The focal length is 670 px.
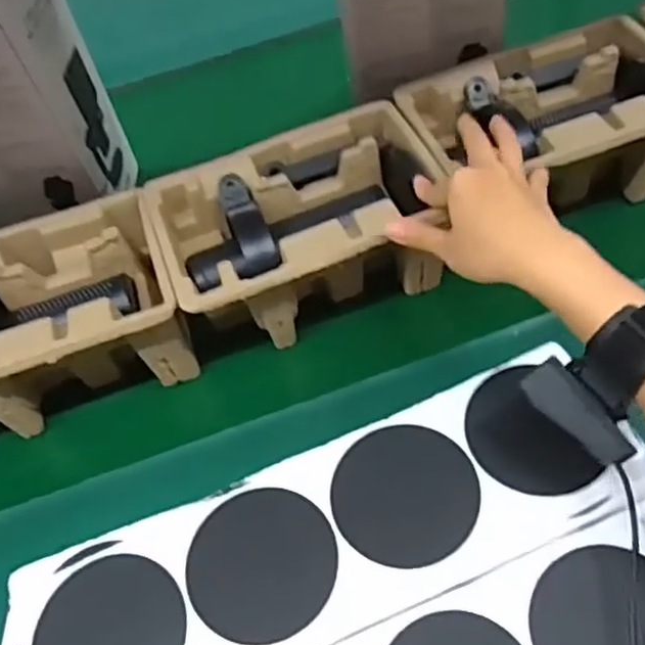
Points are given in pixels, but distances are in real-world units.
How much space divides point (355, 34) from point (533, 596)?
0.482 m

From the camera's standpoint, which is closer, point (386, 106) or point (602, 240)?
point (386, 106)

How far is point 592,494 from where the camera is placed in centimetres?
41.5

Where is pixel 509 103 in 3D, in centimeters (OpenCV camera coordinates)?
(15.9, -18.6, 57.0)

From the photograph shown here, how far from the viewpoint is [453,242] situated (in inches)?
17.52

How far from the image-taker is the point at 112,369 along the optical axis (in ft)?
1.885

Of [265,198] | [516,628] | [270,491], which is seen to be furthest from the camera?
[265,198]

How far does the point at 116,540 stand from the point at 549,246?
33.3 cm

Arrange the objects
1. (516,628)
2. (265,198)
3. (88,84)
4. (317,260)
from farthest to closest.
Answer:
(88,84)
(265,198)
(317,260)
(516,628)

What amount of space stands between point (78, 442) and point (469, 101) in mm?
454

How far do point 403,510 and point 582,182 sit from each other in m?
0.356

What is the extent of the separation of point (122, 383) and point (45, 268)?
4.61 inches

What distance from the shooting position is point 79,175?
61.5cm

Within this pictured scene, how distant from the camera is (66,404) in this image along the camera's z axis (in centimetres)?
57.9

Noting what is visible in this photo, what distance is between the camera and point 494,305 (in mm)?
570

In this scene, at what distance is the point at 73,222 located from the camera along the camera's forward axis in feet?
1.843

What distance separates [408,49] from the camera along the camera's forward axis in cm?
62.4

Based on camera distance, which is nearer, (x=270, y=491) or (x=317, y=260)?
(x=270, y=491)

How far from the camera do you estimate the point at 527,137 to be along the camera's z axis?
0.542m

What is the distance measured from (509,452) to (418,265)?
0.188 m

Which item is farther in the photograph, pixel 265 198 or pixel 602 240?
pixel 602 240

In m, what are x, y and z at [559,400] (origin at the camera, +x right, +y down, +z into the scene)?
(0.137, 0.045, 0.381)

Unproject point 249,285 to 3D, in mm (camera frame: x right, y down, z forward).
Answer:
(-53, -27, 488)
